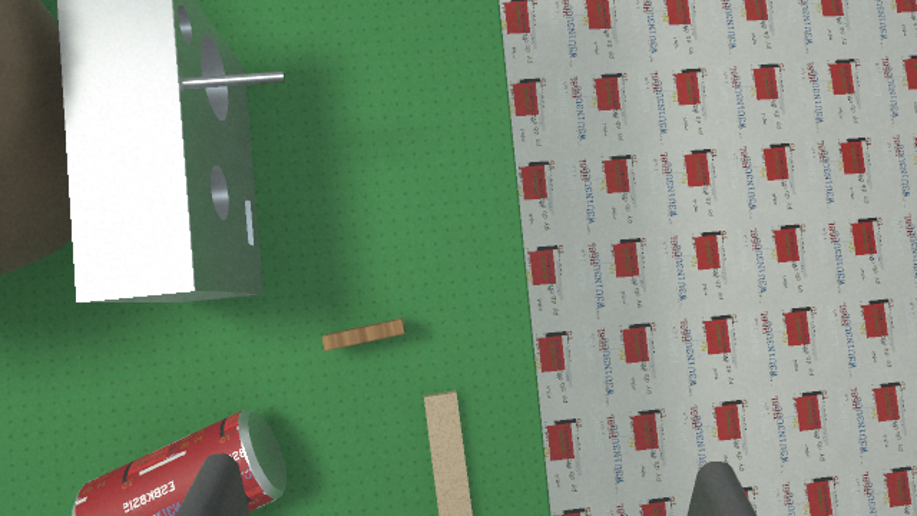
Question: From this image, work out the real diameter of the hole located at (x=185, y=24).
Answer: 2.1 centimetres

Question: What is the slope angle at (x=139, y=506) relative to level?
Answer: 11 deg

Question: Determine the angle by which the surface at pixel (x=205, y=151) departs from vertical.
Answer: 0 deg

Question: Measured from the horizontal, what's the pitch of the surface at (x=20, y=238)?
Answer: 81 deg

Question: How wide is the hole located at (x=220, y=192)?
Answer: 3.5 centimetres

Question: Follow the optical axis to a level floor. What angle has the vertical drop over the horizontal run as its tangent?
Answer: 84 deg

